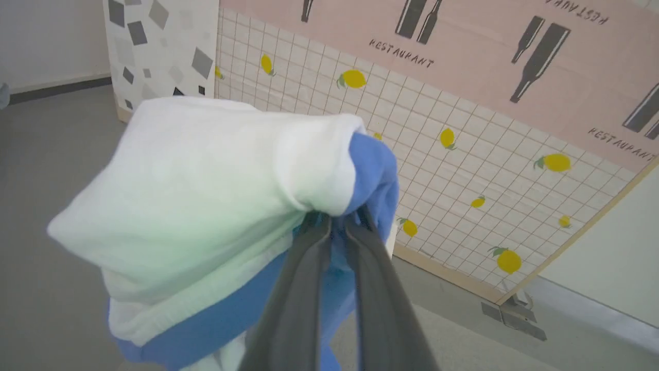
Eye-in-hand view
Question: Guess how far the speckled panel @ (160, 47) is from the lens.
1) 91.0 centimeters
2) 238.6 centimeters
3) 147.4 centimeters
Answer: 1

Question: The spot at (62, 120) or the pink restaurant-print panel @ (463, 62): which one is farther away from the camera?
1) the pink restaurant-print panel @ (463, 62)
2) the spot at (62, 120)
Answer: 2

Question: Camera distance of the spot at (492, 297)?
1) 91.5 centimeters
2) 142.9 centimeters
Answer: 1

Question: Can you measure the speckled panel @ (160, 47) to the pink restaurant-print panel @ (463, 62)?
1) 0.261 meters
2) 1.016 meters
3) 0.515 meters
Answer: 2

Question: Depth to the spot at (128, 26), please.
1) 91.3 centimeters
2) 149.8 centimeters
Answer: 1

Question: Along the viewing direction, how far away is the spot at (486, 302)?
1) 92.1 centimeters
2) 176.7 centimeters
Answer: 1

